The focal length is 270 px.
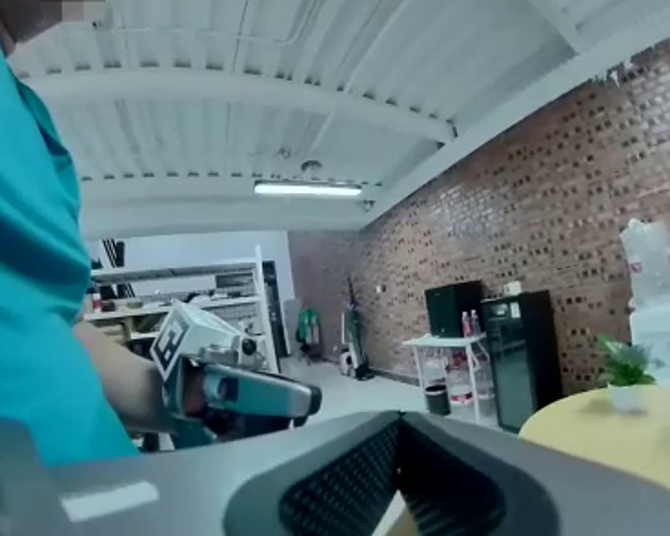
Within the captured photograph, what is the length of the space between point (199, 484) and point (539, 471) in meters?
0.09

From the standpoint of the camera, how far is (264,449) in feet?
0.24

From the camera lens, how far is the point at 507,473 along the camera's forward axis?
52mm

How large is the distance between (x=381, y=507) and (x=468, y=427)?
48 millimetres

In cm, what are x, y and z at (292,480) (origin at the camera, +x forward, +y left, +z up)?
(6.0, 1.3, -5.2)

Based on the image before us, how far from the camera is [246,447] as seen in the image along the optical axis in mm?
74

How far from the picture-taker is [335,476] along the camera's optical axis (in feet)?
0.23

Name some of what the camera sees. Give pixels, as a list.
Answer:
- round yellow table [647, 443]

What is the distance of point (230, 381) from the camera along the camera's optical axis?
20.6 cm

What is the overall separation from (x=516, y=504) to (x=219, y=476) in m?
0.07

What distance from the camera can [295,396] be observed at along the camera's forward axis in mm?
186

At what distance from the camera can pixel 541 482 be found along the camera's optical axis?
4.4 cm

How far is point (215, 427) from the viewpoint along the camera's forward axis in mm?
218

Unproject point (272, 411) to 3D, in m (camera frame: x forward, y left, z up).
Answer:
(0.188, 0.048, -0.101)

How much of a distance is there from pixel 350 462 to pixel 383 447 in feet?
0.07
